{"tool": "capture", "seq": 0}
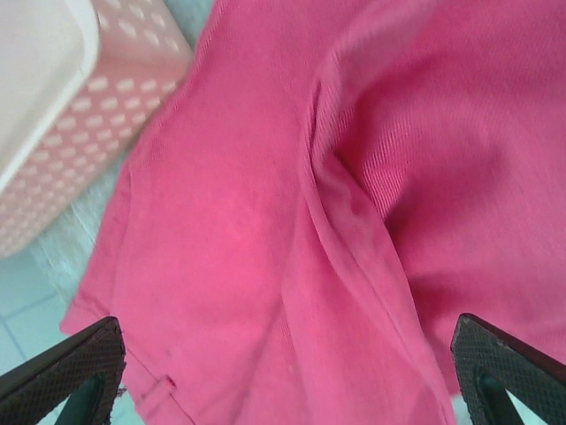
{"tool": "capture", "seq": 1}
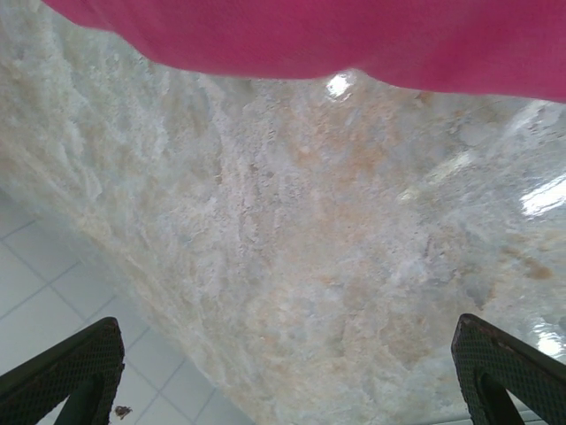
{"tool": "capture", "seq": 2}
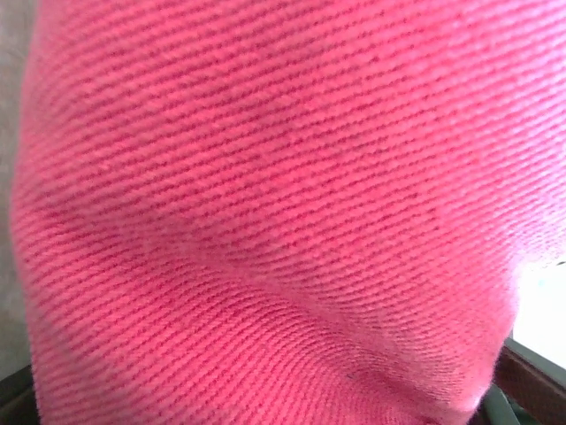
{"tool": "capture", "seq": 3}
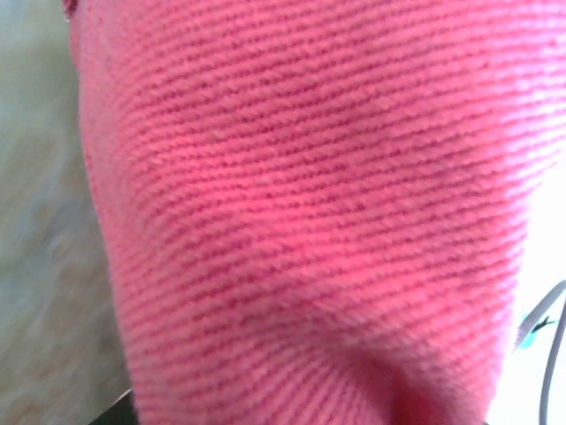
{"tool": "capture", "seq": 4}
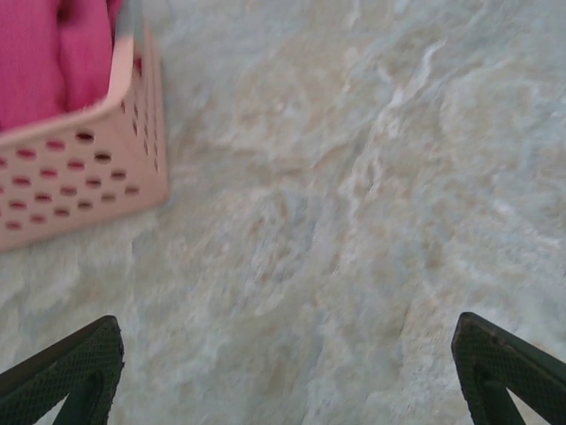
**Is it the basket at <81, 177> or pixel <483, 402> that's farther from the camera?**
The basket at <81, 177>.

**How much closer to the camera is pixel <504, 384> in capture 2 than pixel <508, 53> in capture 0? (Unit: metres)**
0.066 m.

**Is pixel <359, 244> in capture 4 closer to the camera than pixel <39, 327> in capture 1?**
Yes.

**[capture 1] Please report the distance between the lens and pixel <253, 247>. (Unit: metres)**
0.288 m.

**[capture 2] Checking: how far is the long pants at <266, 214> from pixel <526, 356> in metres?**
0.059 m.

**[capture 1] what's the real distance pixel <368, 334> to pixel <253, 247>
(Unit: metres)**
0.119 m.

